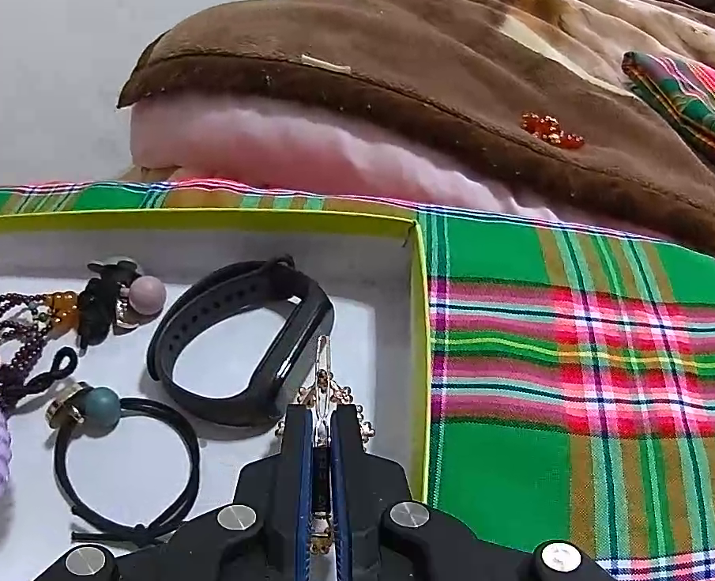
Estimate the camera's range to the black wristband near (x=241, y=353). Answer in cm. A rough figure will do.
17
What depth would a depth sensor at the camera report for the bead near (x=130, y=456)? Answer in cm. A rough figure will do.
14
Estimate the true distance between the brown blanket near (x=478, y=84) and the bead near (x=130, y=456). Answer in cm. A rough figure will do.
37
If you stretched a string from pixel (x=129, y=264) straight to pixel (x=278, y=360), how long would it be? Answer in cm. A rough figure will do.
8
Which is nearer to the camera, would you say: the brown blanket near (x=478, y=84) or pixel (x=9, y=90)?
brown blanket near (x=478, y=84)
Tell me the distance between the camera and pixel (x=129, y=264). Answer in cm. A rough figure will do.
18
Pixel (x=660, y=10) and pixel (x=412, y=390): which of them is farther from the lens?
pixel (x=660, y=10)
Would you say pixel (x=573, y=50) is behind pixel (x=278, y=360), depth-wise, from the camera's view? Yes or no?
yes
